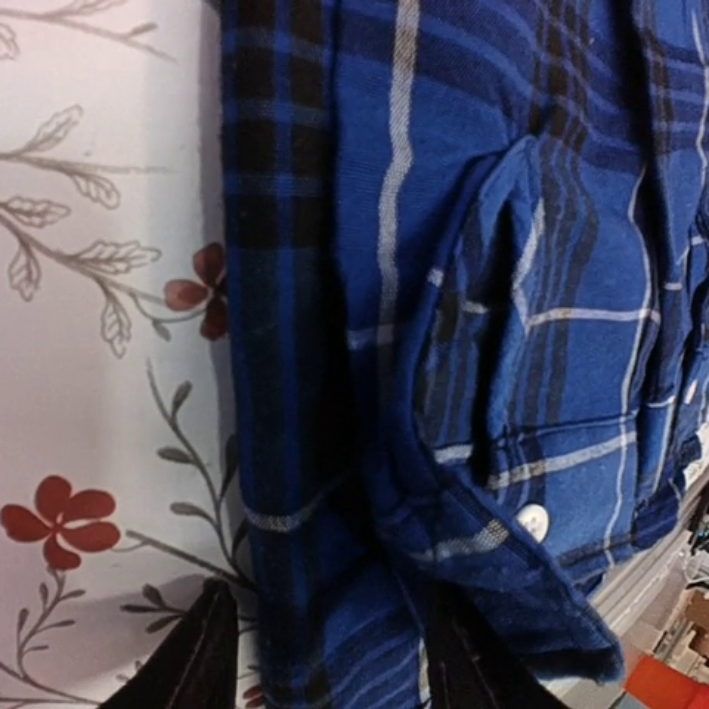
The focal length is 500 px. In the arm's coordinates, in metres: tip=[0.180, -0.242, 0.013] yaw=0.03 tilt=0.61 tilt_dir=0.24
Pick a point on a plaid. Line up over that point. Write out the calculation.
Plaid: pixel (405, 355)
Going straight down, the gripper lands at: (332, 602)
Error right in the picture ≈ 0.013 m
Error up in the picture ≈ 0.052 m
Picture right, in the arm's axes = (cos(yaw), sin(yaw)) = (cos(0.03), sin(0.03)) = (1.000, 0.030)
Picture up, in the arm's axes = (-sin(yaw), cos(yaw)) = (-0.030, 1.000)
Move = error right × picture right + error up × picture up = 0.013 × (1.000, 0.030) + 0.052 × (-0.030, 1.000) = (0.011, 0.052) m
Goal = tip + move = (0.180, -0.242) + (0.011, 0.052) = (0.191, -0.190) m
Length of the move = √(0.011² + 0.052²) = 0.053 m
Lined up already (within 0.02 m)? 0.053 ≥ 0.02, so no
